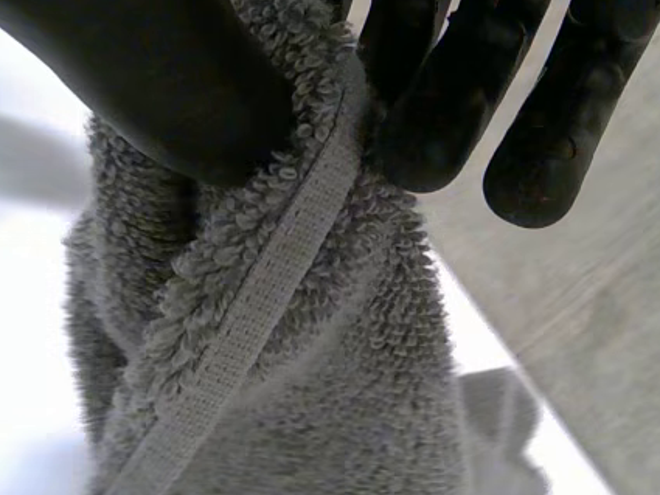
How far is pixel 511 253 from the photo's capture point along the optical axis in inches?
26.12

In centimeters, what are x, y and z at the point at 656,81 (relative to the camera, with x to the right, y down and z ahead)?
(31.3, -15.9, 57.4)

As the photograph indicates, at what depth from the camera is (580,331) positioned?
1.993 feet

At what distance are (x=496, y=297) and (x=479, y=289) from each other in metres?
0.022

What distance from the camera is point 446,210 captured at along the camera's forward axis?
0.724m

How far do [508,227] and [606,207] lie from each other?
10.6 cm

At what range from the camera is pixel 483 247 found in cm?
68.8

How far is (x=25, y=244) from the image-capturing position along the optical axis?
397 mm

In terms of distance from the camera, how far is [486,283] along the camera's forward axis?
2.236 ft

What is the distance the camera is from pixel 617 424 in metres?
0.577

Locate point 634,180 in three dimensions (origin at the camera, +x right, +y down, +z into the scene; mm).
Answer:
(294, -65, 582)

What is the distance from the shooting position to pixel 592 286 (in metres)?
0.602

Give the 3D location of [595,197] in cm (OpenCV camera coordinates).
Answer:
(26.6, -5.0, 60.7)

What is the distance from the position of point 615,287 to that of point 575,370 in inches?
3.60

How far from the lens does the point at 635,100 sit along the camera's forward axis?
58.6 centimetres
